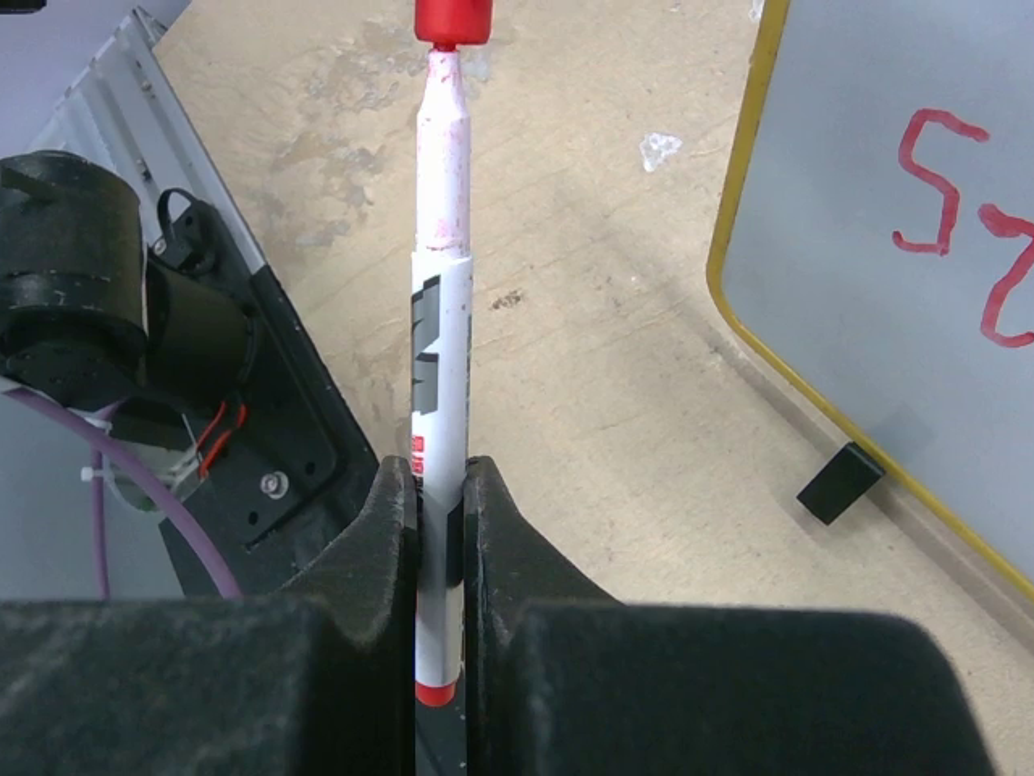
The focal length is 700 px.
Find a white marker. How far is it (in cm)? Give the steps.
Location: (440, 290)
Endpoints: (441, 50), (441, 704)
Apparent span = 704 - 50 = 654 px
Physical span ~ 11.4 cm
Distance from the camera = focal length * physical span / apparent span = 700 * 11.4 / 654 = 12.2 cm
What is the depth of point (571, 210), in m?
0.303
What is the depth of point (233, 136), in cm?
42.2
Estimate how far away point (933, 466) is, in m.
0.193
